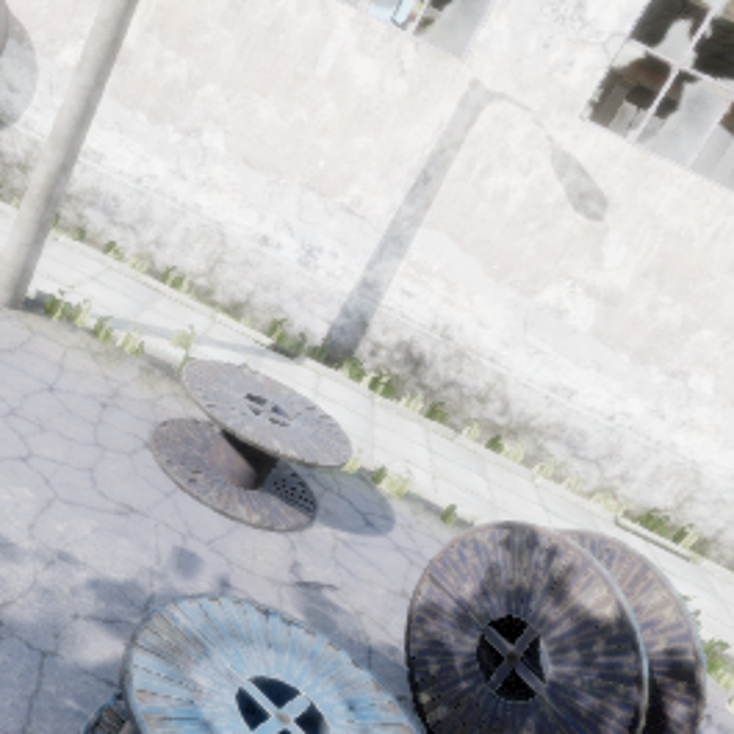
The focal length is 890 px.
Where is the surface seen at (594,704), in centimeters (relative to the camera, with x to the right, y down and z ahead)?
(152, 238, 665)

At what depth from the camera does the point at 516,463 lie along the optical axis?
1556cm

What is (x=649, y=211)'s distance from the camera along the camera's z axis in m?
15.1

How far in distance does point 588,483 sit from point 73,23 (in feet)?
38.7

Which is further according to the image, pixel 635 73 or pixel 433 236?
pixel 635 73

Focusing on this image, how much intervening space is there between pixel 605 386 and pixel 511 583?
911 centimetres

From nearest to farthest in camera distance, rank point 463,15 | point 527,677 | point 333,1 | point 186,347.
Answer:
point 527,677 → point 186,347 → point 333,1 → point 463,15

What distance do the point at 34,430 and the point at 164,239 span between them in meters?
7.26

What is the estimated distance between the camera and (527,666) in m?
7.08

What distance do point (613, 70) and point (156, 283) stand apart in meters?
19.6

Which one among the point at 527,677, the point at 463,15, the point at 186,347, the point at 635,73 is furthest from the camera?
the point at 463,15

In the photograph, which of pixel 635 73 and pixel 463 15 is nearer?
pixel 635 73

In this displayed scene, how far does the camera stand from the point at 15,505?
7224 millimetres

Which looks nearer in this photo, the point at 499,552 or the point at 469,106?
the point at 499,552

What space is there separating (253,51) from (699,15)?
10.6m

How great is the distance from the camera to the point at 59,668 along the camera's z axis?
5.85 m

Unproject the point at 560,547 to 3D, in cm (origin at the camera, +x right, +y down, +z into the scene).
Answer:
(138, 135, 703)

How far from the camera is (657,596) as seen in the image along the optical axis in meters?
7.37

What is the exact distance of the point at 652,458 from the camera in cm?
1620

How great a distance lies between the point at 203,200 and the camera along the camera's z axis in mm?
14979

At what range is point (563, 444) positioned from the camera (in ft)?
52.9

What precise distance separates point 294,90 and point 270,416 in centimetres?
695

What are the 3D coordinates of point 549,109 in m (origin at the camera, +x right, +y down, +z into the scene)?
(2.70, -4.03, 14.62)
